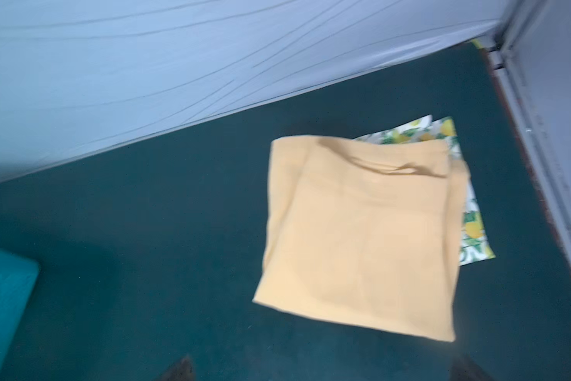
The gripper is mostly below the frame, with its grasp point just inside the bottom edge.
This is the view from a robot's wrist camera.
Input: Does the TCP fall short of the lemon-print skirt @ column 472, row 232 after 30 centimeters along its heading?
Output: no
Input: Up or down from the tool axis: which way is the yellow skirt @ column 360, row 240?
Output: down
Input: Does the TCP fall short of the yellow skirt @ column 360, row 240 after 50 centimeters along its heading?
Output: no
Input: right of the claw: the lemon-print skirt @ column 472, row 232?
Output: yes
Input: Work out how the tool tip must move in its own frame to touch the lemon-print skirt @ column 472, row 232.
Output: right by 19.4 centimeters, down by 6.8 centimeters, forward by 22.3 centimeters
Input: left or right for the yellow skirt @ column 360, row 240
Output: right
